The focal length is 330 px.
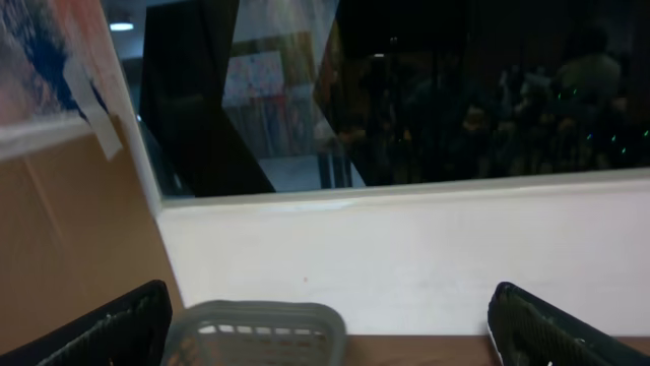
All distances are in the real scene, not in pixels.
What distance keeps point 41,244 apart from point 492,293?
0.859m

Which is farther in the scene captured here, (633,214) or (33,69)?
(633,214)

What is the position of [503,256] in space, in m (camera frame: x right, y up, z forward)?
(0.370, -0.154, 0.691)

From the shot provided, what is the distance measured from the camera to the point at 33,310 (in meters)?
0.503

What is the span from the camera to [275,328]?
547 millimetres

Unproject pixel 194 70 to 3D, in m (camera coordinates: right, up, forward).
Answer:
(-0.274, 0.232, 0.677)

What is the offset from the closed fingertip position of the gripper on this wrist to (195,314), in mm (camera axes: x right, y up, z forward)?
(-224, -190, 465)

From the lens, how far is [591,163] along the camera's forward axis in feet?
2.070

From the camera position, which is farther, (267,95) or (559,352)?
(267,95)

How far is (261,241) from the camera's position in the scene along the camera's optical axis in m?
0.763

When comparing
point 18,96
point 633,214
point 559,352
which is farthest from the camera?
point 633,214

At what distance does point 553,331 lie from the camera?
0.070m

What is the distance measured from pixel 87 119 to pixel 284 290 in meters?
0.548

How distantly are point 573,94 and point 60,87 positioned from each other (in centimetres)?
91.3

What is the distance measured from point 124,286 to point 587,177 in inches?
37.53

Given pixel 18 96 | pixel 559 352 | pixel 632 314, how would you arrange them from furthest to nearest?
pixel 632 314, pixel 18 96, pixel 559 352

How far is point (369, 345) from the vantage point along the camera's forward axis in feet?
2.590

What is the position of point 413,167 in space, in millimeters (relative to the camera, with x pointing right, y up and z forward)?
(179, 34, 683)

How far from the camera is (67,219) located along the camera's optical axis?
1.852 feet

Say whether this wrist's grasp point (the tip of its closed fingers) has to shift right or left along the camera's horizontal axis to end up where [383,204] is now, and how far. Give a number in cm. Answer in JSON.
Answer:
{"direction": "right", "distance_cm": 11.7}

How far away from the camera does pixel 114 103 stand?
0.681 m

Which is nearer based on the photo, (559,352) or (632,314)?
(559,352)

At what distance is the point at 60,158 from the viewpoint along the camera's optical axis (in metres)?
0.559

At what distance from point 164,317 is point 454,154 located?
64.7cm

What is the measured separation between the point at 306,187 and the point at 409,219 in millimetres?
234

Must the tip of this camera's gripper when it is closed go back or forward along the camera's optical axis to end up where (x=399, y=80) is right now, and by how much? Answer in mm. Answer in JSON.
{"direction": "forward", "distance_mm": 529}

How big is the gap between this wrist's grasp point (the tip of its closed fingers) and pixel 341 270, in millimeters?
684
